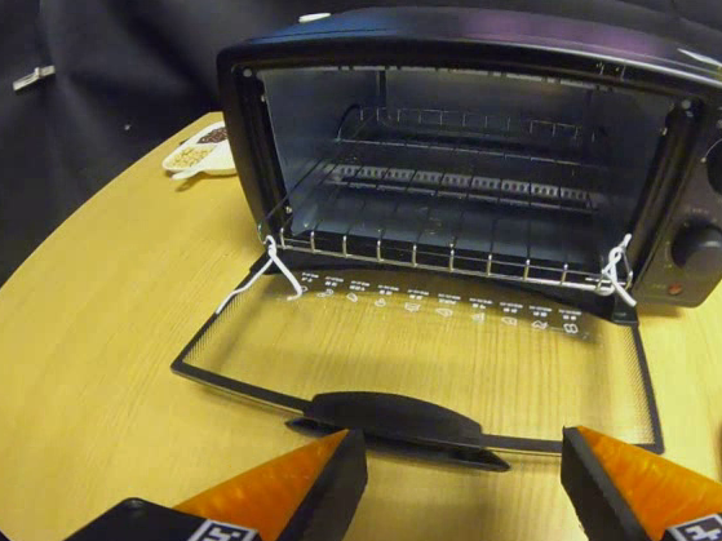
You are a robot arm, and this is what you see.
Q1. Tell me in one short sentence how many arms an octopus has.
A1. An octopus has eight arms.

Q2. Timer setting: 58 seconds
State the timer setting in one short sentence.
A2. The timer is set to 58 seconds.

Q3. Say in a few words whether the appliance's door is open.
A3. Yes, it is open.

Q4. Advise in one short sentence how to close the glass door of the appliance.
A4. Lift the door gently by its handle and swing it upward until it shuts.

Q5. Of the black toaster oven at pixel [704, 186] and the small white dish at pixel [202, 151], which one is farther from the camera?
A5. the small white dish

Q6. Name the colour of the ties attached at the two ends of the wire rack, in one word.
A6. White

